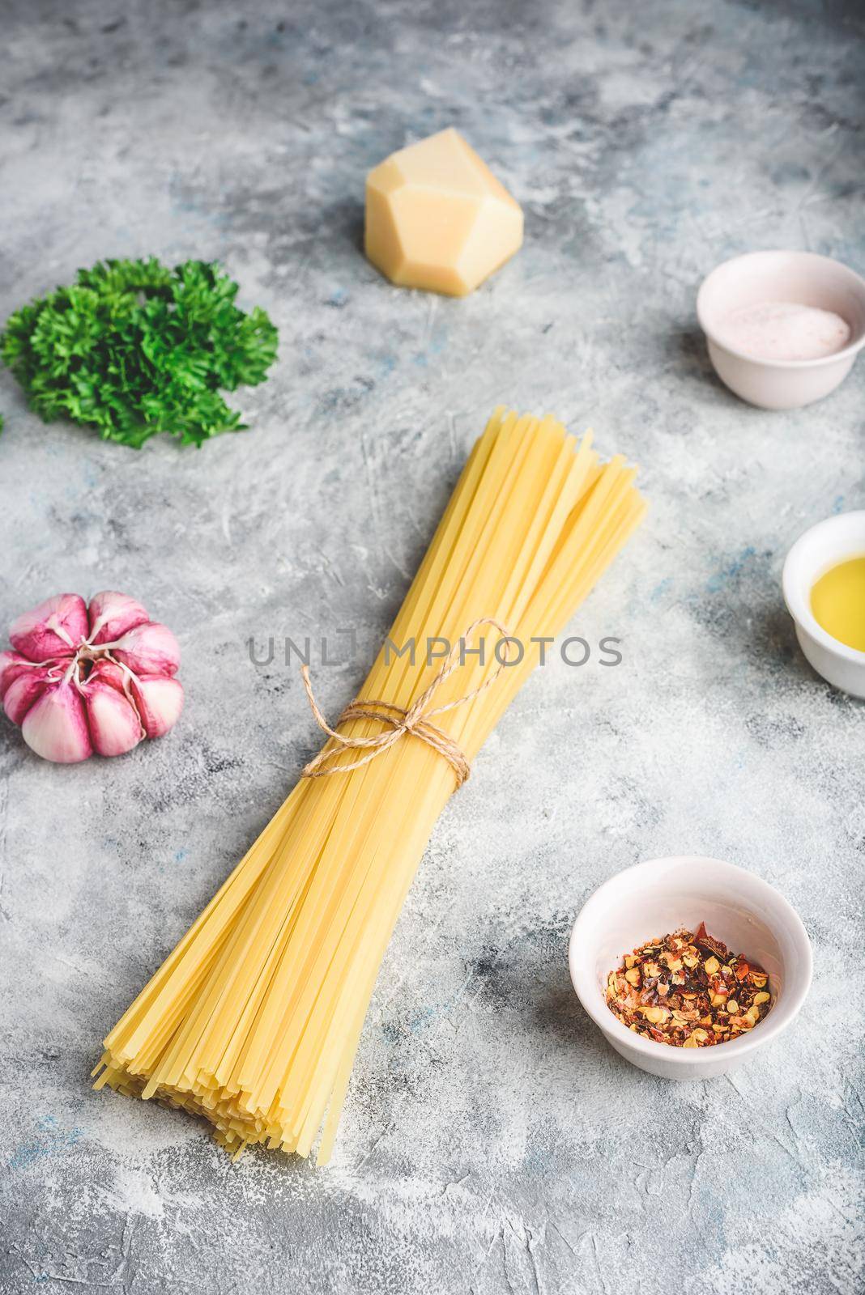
the block of hard cheese or the twine string bow farther away: the block of hard cheese
the bundle of dry linguine pasta or the pink salt farther away: the pink salt
object length the pink salt: 0.041 meters
the block of hard cheese grasp width: 0.052 meters
